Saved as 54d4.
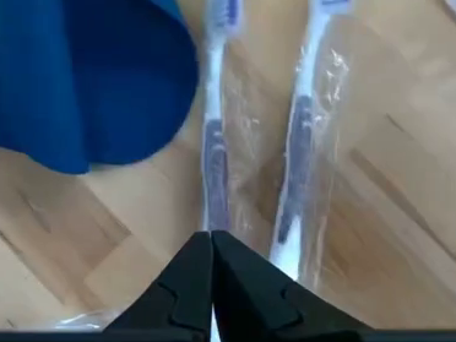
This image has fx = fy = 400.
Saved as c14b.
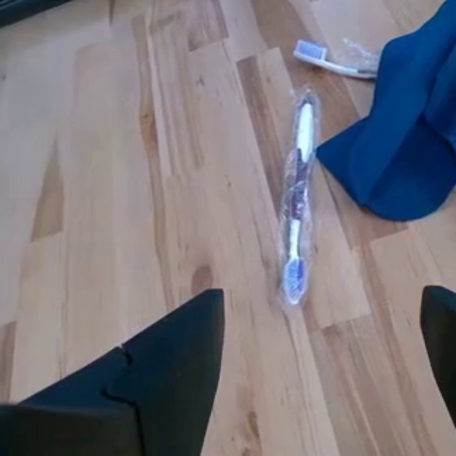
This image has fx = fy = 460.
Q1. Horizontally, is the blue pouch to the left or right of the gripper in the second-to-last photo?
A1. left

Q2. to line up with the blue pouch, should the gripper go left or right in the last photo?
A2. right

